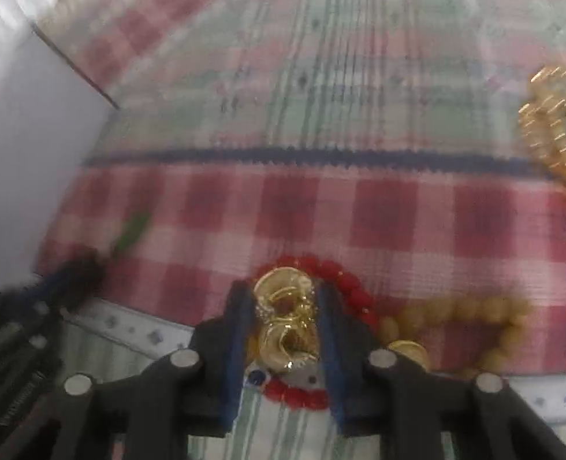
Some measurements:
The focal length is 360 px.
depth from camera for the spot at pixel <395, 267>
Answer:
14.0 cm.
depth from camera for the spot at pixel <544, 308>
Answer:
11.3 cm.
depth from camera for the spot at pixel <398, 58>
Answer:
16.8 cm.
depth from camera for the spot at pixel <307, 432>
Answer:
13.1 cm.
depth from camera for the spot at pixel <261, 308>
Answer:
12.0 cm.
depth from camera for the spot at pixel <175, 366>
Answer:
7.4 cm.
